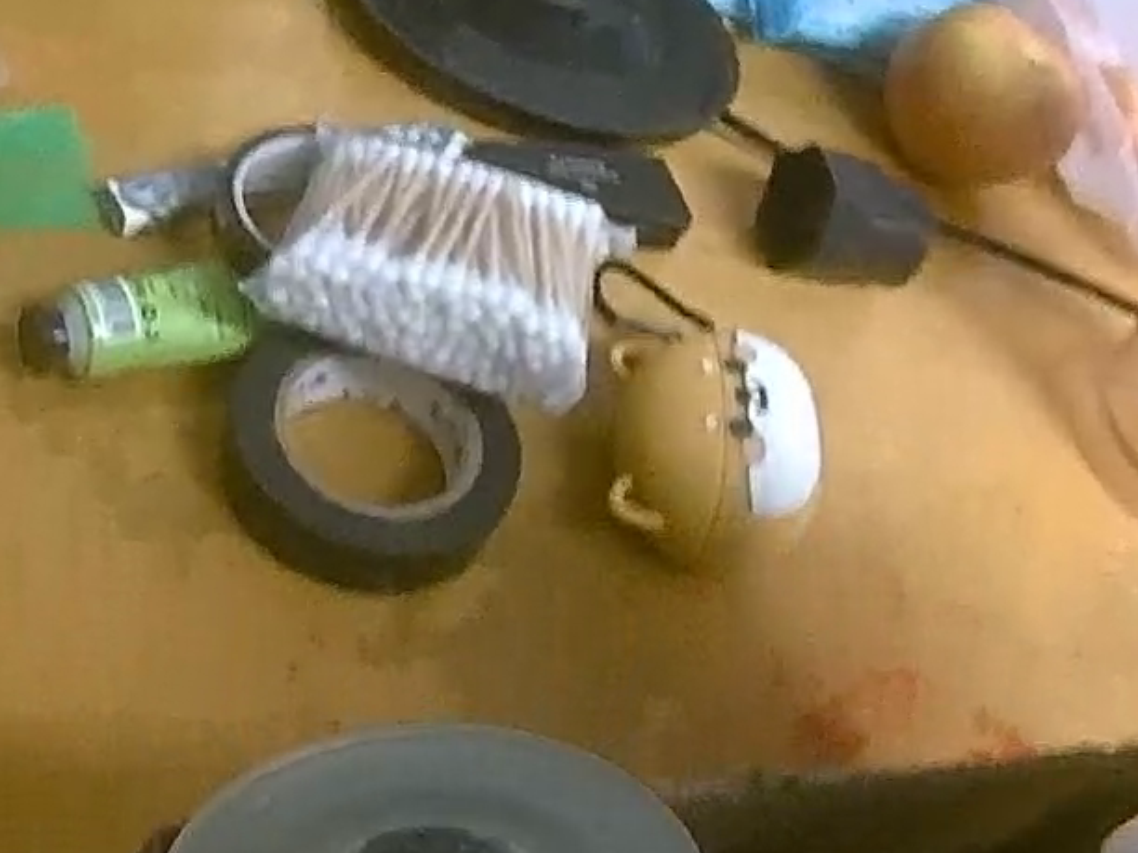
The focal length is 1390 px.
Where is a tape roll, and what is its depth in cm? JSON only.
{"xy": [348, 543], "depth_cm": 29.1}
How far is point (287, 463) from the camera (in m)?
0.295
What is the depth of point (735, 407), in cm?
31.6
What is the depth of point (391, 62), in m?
0.398
